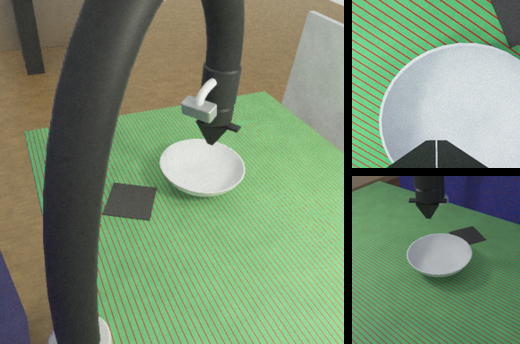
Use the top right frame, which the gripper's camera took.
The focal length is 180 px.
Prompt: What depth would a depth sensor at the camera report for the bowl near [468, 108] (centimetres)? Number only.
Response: 24.9

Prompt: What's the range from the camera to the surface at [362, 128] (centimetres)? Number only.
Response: 26.5

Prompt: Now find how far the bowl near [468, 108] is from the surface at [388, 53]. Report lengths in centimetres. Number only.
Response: 12.9

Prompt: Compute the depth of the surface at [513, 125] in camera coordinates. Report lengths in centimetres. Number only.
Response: 24.1

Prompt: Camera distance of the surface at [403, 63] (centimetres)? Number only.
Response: 23.6

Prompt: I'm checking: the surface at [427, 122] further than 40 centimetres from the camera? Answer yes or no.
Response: No.

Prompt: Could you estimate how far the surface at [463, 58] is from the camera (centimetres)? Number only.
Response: 21.2

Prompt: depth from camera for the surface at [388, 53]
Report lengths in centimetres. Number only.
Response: 23.2

